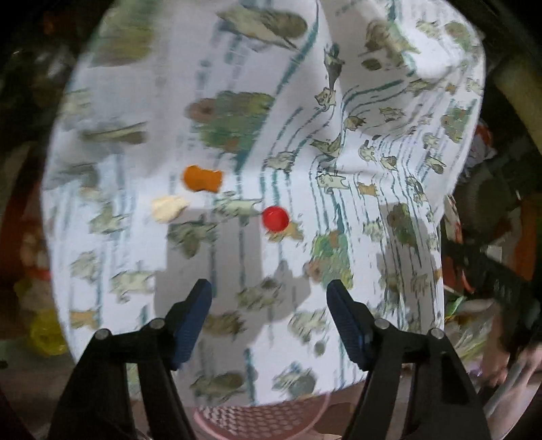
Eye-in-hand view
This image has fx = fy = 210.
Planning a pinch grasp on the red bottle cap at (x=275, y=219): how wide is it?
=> 29 millimetres
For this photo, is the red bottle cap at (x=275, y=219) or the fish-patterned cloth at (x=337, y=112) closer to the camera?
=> the fish-patterned cloth
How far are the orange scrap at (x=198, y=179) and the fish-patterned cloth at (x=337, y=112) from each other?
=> 162 millimetres
